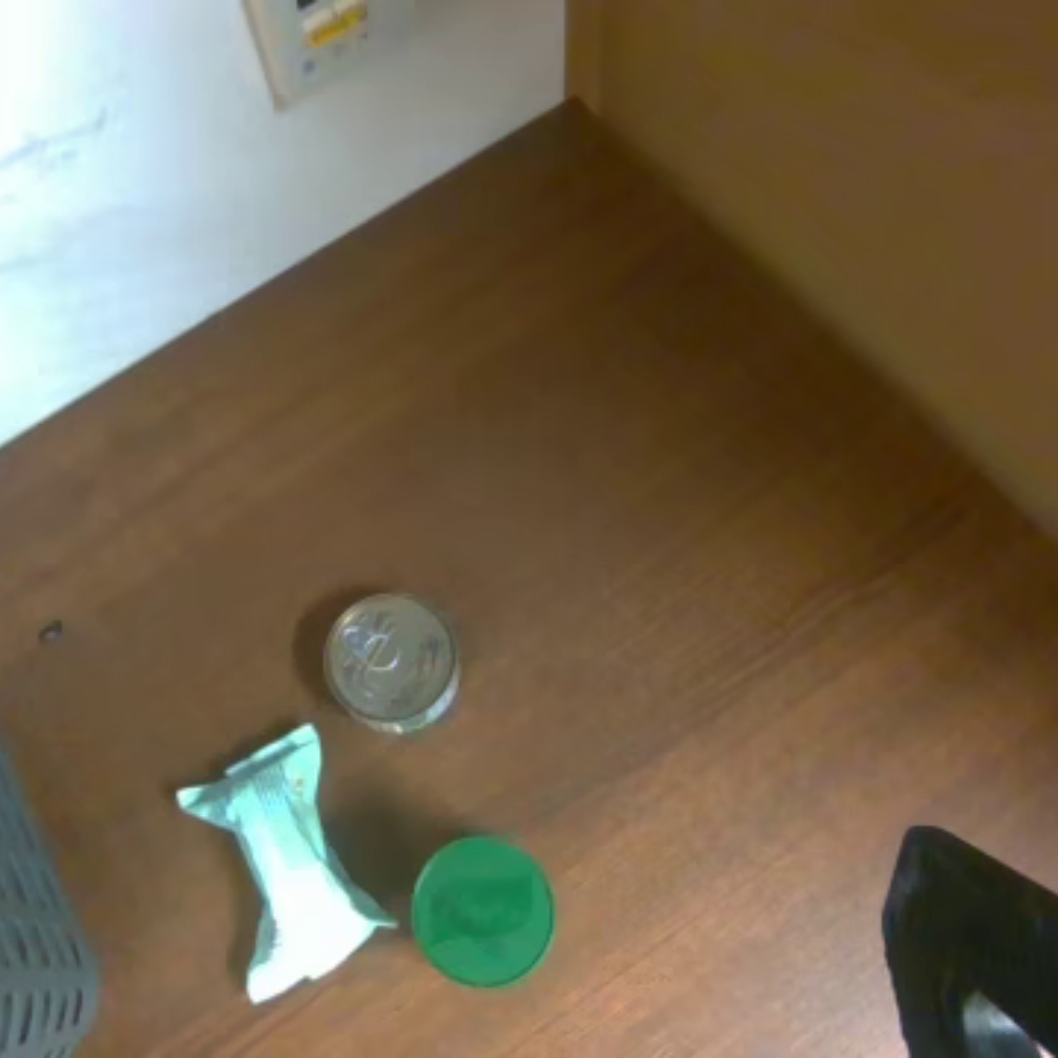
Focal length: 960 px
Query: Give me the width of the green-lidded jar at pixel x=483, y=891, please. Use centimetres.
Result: approximately 6.4 cm
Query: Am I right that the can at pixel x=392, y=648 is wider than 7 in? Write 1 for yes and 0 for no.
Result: 0
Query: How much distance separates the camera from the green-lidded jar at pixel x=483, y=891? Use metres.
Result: approximately 0.436 m
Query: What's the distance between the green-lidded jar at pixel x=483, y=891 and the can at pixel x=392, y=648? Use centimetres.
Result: approximately 15.0 cm
